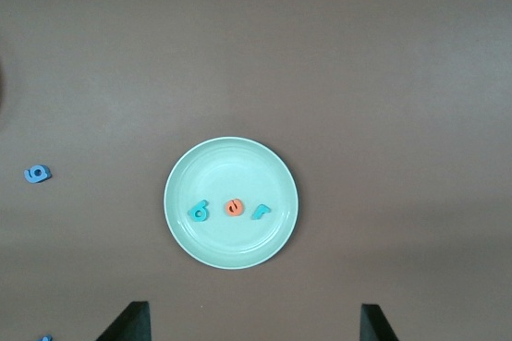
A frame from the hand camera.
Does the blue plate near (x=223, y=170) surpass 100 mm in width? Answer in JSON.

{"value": true}

